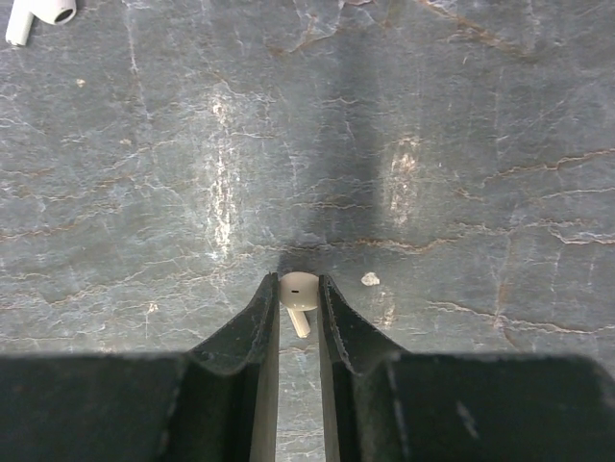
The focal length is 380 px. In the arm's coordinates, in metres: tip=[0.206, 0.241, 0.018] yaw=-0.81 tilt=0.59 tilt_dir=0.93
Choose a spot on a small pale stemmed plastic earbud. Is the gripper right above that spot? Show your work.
Small pale stemmed plastic earbud: at (297, 289)
Spot straight below the gripper: (300, 284)
Offset right in the picture ≈ -0.001 m
Offset up in the picture ≈ -0.001 m
Picture right, in the arm's axes = (cos(yaw), sin(yaw)) = (cos(-0.81), sin(-0.81)) = (0.689, -0.724)
Picture up, in the arm's axes = (-sin(yaw), cos(yaw)) = (0.724, 0.689)
Move = offset right * picture right + offset up * picture up = -0.001 * (0.689, -0.724) + (-0.001) * (0.724, 0.689) = (-0.001, 0.000) m
Target = tip + move = (0.206, 0.241) + (-0.001, 0.000) = (0.205, 0.241) m
Distance to move = sqrt((-0.001)^2 + 0.000^2) = 0.001 m
Lined up (within 0.02 m)? 0.001 < 0.02, so yes
